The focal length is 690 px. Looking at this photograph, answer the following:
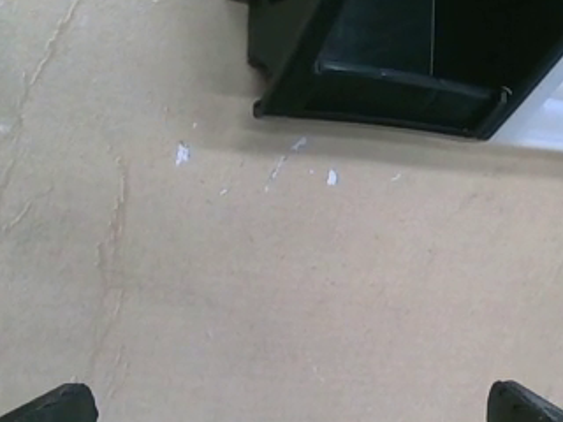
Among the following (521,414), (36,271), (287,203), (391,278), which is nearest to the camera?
(521,414)

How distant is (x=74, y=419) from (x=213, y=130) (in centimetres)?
16.2

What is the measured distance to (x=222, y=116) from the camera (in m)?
0.281

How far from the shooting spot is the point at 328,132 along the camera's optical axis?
1.008ft

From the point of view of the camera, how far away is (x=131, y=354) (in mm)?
262

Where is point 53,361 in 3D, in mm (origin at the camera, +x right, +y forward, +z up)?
(-82, 247, -54)

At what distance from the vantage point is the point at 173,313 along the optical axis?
0.888 feet

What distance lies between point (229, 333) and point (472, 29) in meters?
0.177

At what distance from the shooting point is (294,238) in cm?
29.9

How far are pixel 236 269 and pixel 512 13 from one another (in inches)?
6.42

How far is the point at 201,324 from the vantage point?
277 mm

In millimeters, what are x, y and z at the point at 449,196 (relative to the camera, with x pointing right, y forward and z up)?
(85, 345, 7)

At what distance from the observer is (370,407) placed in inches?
12.65

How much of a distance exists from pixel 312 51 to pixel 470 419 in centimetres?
22.3

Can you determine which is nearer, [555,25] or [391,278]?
[555,25]

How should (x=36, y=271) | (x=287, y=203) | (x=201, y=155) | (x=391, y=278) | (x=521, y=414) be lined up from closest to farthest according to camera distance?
(x=521, y=414) < (x=36, y=271) < (x=201, y=155) < (x=287, y=203) < (x=391, y=278)

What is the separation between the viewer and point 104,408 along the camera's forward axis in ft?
0.841

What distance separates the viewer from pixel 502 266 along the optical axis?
367 millimetres

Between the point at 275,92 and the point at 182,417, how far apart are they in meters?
0.133

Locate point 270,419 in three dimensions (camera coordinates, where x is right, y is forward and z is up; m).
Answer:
(-0.005, 0.293, -0.091)

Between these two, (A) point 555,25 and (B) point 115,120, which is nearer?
(B) point 115,120

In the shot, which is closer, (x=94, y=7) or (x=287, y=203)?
(x=94, y=7)

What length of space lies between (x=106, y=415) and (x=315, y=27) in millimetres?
160
